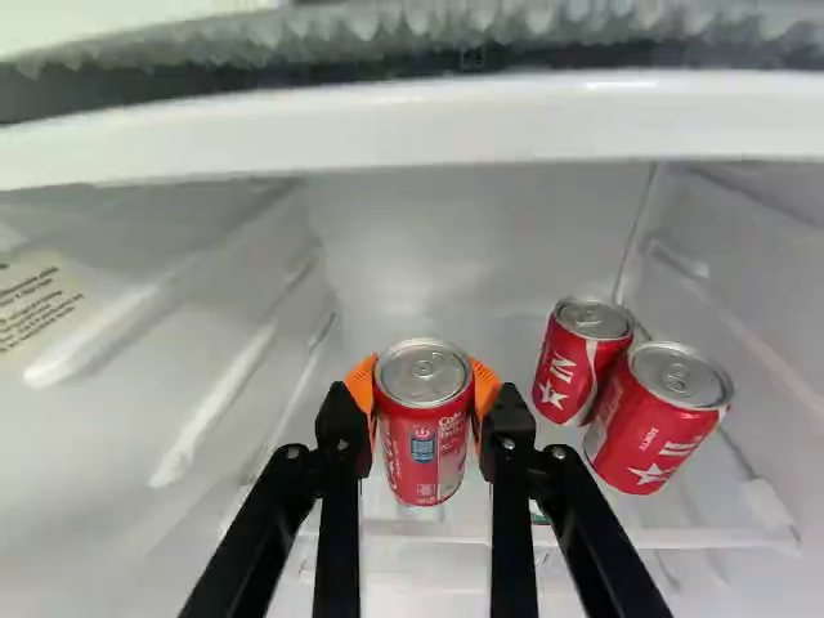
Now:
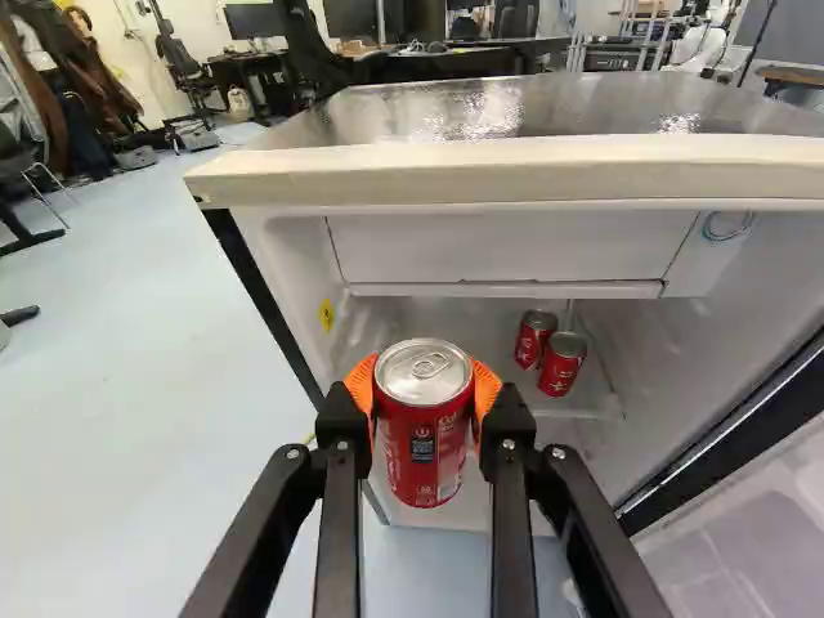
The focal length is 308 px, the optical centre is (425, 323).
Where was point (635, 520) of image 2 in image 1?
out of view
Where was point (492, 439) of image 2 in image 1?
on the gripper
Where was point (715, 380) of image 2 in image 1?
out of view
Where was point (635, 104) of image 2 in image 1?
out of view
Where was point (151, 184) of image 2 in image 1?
hidden
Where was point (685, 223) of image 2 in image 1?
out of view
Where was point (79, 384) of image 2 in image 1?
out of view
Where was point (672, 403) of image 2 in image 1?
out of view
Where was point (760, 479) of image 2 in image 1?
out of view
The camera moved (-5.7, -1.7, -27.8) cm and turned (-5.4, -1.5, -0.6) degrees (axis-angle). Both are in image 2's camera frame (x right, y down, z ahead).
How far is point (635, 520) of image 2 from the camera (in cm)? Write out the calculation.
Match in image 1: out of view, so can't triangulate
Depth by eye ≈ 46.8 cm
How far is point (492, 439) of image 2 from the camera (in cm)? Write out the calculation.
Match in image 1: it moves with the camera, so can't triangulate
Depth by eye ≈ 13.1 cm
